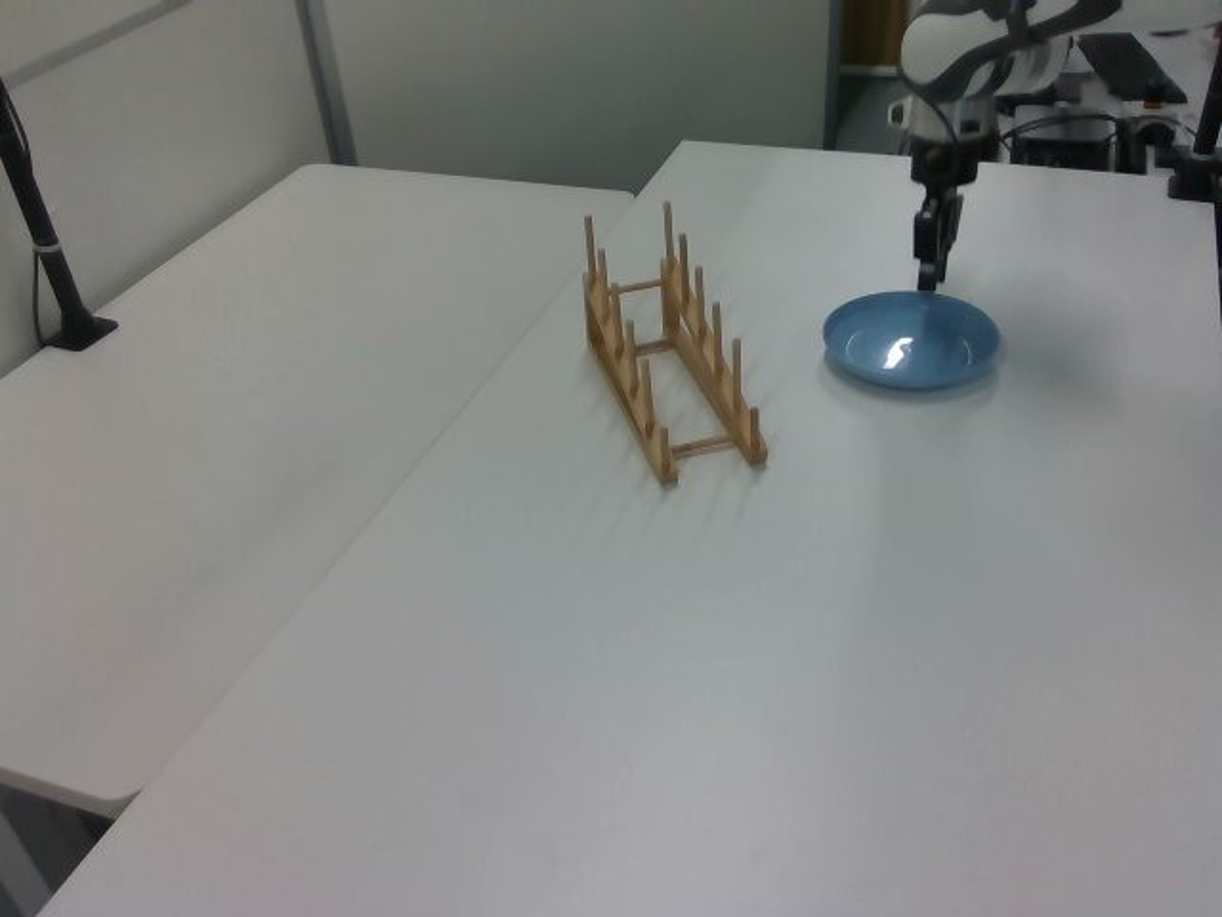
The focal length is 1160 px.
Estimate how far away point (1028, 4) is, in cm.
107.1
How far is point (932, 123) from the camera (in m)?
1.305
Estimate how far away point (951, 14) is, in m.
1.145
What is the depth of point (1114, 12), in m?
1.021
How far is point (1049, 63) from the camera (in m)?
1.197
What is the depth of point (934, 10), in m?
1.165
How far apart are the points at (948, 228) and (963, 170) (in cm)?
6.8
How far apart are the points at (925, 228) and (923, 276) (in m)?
0.073
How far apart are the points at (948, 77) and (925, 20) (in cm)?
6.4
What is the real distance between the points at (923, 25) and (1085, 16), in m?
0.179
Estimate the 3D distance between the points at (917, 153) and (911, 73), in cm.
16.4
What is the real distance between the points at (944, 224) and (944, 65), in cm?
24.1
